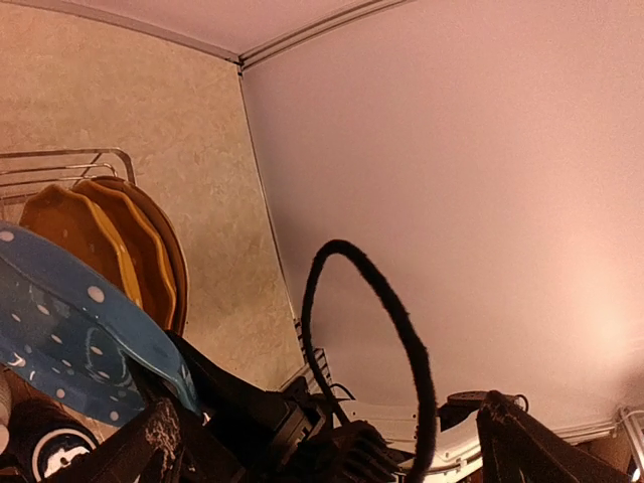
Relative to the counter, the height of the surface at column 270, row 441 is 0.312 metres.
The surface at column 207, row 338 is 0.000 metres above the counter.
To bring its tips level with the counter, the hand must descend 0.378 metres.
